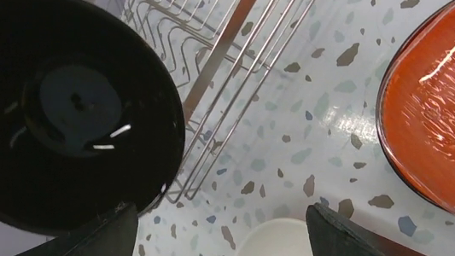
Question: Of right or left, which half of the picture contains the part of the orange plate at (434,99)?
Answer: Right.

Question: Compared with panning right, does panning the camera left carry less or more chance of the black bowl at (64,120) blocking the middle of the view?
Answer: More.

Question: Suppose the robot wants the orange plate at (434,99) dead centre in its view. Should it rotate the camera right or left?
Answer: Right.

